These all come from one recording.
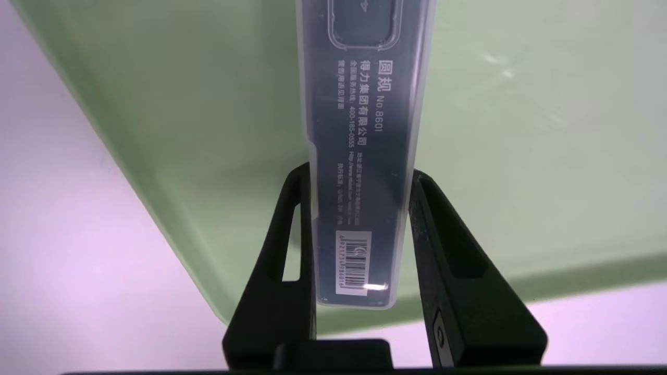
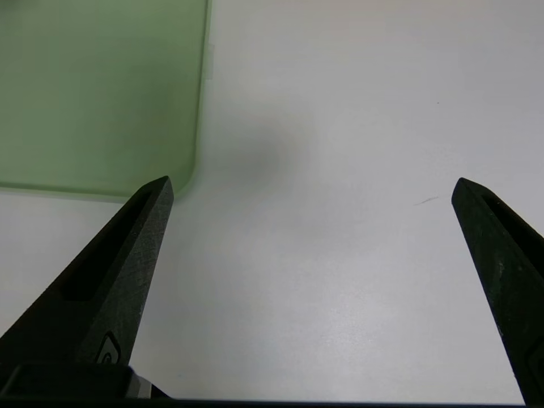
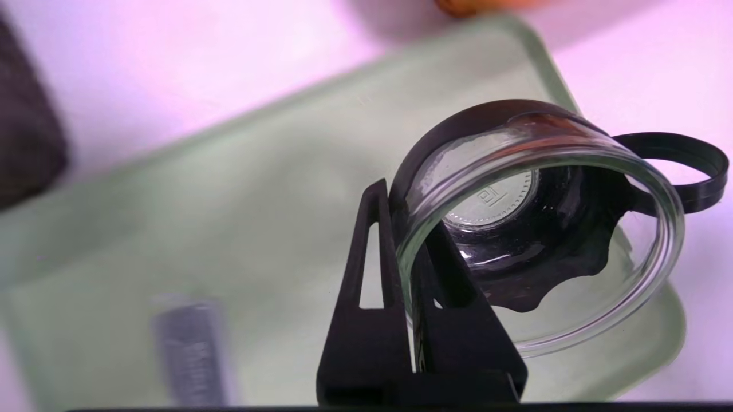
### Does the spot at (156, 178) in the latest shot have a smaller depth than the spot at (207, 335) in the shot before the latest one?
Yes.

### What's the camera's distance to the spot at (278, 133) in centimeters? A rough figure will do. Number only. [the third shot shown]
25

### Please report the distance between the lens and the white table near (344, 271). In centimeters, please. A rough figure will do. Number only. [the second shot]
31

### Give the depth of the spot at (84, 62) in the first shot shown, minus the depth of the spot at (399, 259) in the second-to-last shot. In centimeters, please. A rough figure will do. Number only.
-18

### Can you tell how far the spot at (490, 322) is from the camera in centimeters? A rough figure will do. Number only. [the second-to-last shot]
31

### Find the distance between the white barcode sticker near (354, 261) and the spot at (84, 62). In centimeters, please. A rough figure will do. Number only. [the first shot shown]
14

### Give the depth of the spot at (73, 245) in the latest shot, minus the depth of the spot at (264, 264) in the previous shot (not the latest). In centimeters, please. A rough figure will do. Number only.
-8

